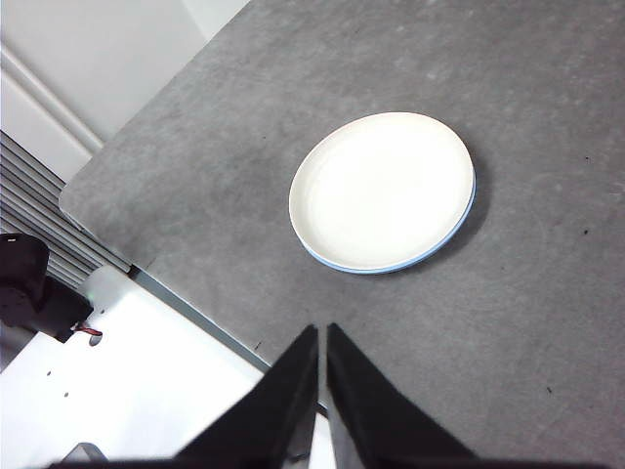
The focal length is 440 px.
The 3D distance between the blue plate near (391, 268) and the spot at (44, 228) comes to 52.9 in.
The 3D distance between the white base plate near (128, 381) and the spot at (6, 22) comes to 45.4 in.
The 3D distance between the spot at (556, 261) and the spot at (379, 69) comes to 14.8 in.
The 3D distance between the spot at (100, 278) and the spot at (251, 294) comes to 9.5 in.
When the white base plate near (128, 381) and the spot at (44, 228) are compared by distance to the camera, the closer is the white base plate near (128, 381).
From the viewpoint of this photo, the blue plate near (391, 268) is 16.6 in away.
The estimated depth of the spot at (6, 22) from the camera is 45.2 in.
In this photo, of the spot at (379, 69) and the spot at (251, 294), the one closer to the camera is the spot at (251, 294).
